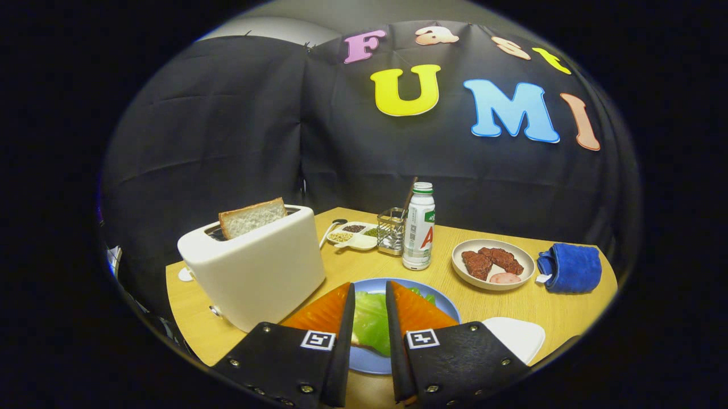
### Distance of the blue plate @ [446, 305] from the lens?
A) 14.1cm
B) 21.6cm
B

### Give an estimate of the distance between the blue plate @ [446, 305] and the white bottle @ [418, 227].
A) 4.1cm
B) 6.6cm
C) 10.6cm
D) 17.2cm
D

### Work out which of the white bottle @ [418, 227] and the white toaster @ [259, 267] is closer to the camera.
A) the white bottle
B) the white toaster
B

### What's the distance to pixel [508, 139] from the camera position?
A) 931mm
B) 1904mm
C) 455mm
C

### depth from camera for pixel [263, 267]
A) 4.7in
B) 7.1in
B

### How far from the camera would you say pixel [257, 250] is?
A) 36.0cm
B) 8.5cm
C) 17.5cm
C

